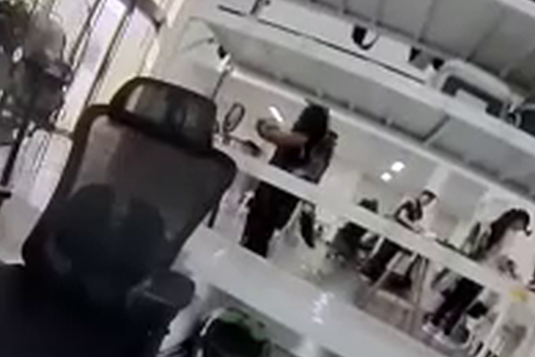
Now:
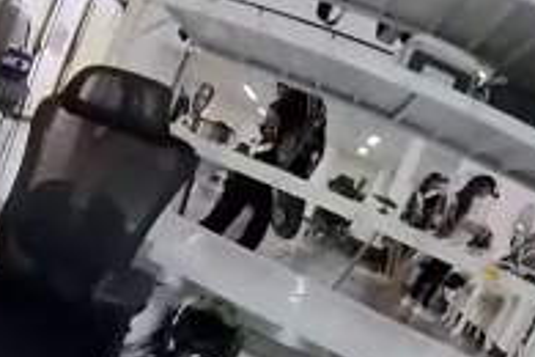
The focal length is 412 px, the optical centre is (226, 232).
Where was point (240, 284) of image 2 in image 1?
[268, 297]
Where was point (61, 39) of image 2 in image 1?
[95, 55]
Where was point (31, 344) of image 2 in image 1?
[68, 342]
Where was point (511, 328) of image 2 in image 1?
[534, 355]
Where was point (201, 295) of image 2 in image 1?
[230, 307]
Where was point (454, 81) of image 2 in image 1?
[486, 105]
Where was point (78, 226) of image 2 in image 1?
[117, 231]
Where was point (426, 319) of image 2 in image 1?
[447, 346]
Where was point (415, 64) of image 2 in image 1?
[449, 89]
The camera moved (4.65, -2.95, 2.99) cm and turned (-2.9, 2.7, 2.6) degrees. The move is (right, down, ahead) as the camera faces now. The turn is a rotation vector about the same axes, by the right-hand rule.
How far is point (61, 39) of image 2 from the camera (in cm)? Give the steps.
Match in image 1: (95, 55)
Lens distortion: too large to triangulate
Depth by eye ≈ 534.2 cm
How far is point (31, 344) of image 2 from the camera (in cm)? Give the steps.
Match in image 1: (68, 342)
Lens distortion: too large to triangulate
Depth by eye ≈ 89.6 cm
